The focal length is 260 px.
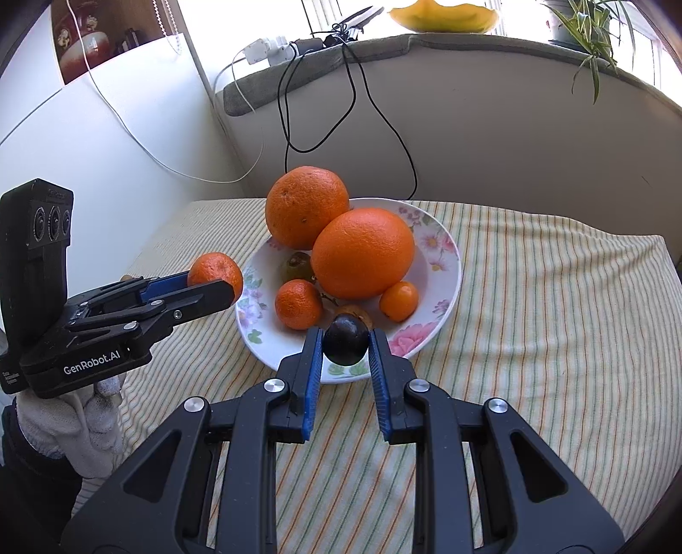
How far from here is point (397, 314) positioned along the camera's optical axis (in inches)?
6.49

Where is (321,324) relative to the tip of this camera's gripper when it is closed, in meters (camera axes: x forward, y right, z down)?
(0.055, -0.016, 0.003)

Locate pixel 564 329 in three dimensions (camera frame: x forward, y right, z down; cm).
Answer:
(13.6, 16.2, 4.4)

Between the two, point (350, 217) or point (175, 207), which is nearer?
point (350, 217)

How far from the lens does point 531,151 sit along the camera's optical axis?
30.9 centimetres

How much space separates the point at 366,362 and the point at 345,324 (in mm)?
49

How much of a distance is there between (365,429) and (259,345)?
8.8cm

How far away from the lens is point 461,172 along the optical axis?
1.313 ft

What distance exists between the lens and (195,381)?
0.185 m

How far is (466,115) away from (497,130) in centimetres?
5.4

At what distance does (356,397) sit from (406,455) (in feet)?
0.164

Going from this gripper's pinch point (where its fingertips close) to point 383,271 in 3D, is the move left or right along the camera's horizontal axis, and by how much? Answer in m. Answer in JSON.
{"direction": "right", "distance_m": 0.025}

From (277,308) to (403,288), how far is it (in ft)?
0.288

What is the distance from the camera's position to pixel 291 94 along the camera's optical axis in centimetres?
39.4

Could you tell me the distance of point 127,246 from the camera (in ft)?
1.213

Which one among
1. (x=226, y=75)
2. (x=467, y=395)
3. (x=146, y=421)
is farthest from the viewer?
(x=226, y=75)

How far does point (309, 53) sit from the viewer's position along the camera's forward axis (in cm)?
34.5

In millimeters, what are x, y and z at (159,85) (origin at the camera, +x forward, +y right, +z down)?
(333, -372, -375)

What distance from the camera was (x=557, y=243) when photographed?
0.182 metres

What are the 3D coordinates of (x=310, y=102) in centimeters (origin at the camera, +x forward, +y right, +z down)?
(39.8, -5.7, -29.9)

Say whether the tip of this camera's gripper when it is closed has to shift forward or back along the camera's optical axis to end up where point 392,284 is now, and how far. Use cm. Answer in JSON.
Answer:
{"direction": "forward", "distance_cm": 4.2}

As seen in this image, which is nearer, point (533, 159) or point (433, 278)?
point (433, 278)

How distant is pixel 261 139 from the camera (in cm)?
50.1

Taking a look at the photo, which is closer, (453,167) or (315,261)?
(315,261)

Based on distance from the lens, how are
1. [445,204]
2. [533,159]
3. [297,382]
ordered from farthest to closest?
[533,159], [445,204], [297,382]

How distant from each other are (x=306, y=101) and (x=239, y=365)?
0.433 metres

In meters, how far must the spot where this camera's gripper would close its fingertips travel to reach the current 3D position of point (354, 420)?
0.059
